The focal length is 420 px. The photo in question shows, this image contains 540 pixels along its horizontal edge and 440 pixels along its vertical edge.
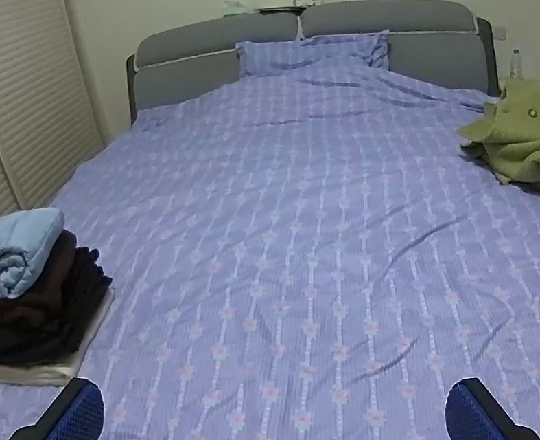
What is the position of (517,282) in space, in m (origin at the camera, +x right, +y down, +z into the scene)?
(0.457, 0.108, 0.683)

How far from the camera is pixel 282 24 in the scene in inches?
77.47

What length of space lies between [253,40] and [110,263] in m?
1.454

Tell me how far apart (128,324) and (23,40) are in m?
1.908

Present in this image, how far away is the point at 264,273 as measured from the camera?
0.811 meters

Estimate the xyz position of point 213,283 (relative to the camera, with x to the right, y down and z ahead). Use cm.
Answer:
(-11.0, 12.2, 80.9)

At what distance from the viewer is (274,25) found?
196.8cm

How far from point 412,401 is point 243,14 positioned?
2043 millimetres

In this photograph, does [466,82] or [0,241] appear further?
[466,82]

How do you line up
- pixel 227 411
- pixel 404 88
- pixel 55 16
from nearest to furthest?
pixel 227 411 → pixel 404 88 → pixel 55 16

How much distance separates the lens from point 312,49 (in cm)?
185.4

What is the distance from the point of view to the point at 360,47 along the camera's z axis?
1791mm

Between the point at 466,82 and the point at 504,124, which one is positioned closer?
the point at 504,124

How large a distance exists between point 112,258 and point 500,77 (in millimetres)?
2177

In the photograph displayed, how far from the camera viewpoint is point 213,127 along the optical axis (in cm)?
161.1

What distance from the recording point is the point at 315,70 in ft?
5.714

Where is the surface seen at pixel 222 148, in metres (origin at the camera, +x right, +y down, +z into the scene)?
(-0.158, -0.239, 1.410)

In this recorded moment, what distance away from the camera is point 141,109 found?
6.982ft

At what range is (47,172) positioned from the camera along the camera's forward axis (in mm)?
2081

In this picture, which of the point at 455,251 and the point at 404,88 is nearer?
the point at 455,251

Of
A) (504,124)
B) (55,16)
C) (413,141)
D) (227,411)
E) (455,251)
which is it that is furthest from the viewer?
(55,16)

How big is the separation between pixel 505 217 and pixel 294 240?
1.577ft

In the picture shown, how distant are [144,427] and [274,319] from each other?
0.923ft
